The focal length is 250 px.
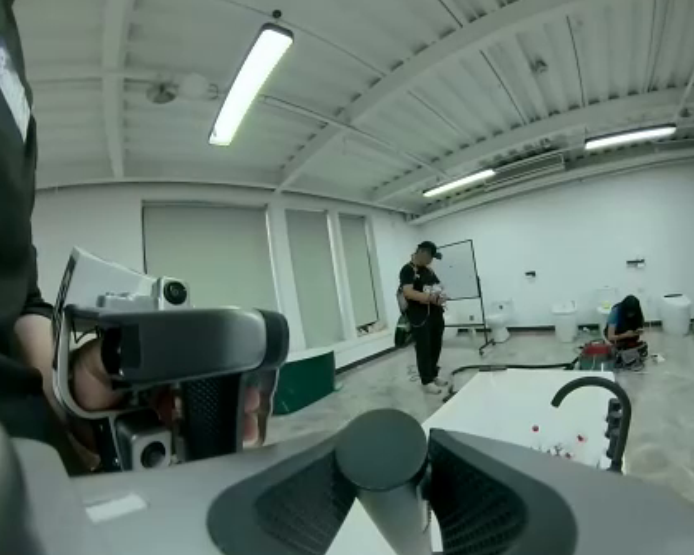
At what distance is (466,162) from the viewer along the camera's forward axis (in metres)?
3.17

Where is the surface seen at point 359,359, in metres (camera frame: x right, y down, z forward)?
(0.188, 1.420, 4.227)

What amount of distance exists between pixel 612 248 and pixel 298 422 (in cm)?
520.4

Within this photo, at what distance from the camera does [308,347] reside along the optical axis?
3.83 metres

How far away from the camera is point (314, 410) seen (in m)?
2.66

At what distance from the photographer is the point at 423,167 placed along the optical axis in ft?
12.06

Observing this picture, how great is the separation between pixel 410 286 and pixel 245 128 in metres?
2.36

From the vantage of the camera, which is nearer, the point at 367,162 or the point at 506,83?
the point at 506,83

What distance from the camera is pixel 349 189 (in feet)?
14.05

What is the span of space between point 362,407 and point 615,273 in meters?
4.42

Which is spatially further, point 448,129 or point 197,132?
point 448,129

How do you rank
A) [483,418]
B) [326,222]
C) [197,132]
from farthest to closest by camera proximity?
[326,222], [197,132], [483,418]

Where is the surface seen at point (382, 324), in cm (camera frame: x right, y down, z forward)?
(68.4, 92.4, 483.3)

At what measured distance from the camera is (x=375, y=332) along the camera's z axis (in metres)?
4.62

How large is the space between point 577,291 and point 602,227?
1189 millimetres

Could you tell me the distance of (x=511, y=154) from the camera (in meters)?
3.20

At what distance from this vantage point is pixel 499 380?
1221 millimetres
